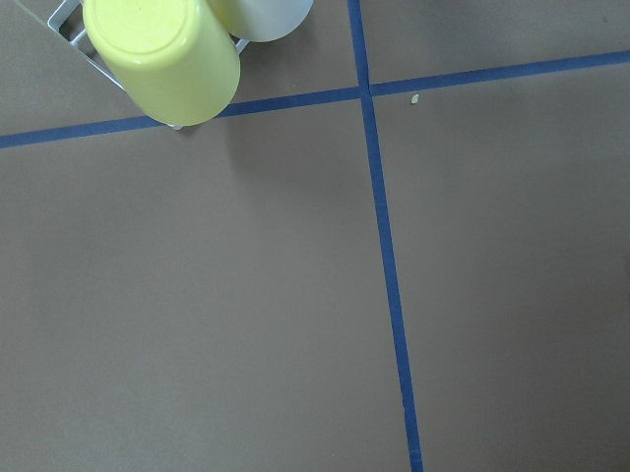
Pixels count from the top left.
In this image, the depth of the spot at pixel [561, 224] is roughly three hundred seventy-eight millimetres.
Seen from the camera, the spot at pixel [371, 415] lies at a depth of three hundred eighty millimetres.
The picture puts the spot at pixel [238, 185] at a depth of three hundred seventy-seven millimetres.
